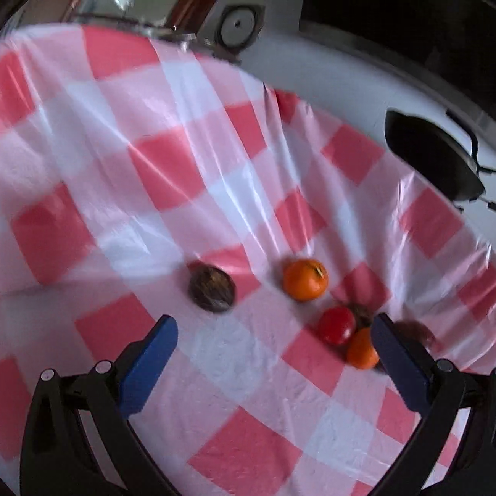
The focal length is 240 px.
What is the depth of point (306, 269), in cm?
22.3
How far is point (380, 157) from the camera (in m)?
0.212
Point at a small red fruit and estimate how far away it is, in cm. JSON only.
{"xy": [336, 324], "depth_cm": 20.2}
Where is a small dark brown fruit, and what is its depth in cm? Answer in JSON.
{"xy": [211, 289], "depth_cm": 17.3}
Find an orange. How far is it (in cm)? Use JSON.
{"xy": [305, 279], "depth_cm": 22.1}
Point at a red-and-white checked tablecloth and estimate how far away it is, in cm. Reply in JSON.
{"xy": [84, 237], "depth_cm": 12.3}
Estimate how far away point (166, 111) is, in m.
0.136
